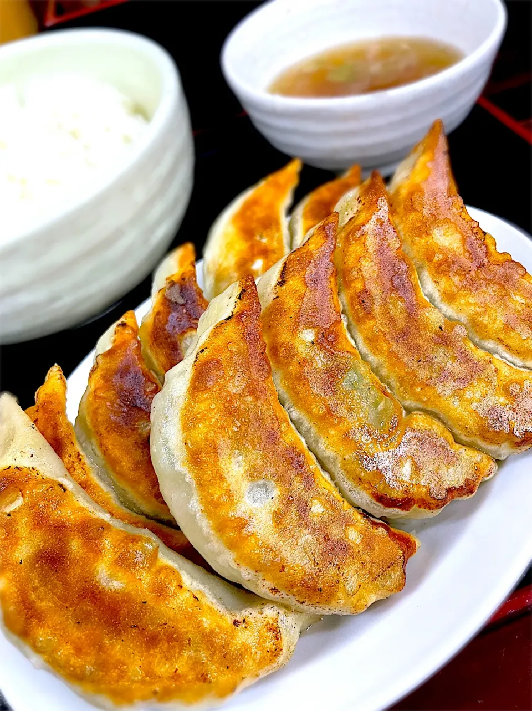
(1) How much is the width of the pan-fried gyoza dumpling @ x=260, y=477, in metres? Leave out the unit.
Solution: 0.040
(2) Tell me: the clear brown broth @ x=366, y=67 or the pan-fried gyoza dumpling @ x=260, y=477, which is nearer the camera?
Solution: pan-fried gyoza dumpling
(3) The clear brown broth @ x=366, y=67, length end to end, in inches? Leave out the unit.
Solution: 3.4
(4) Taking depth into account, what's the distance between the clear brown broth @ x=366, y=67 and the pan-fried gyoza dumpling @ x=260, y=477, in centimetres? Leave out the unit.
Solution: 23.3
